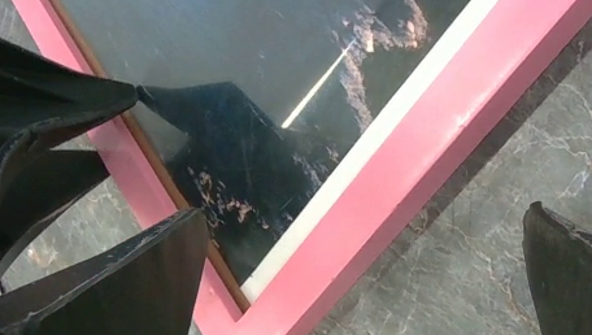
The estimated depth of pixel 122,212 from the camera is 32.9 cm.
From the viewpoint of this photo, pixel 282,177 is 23.8 cm away.
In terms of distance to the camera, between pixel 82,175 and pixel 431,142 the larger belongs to pixel 82,175.
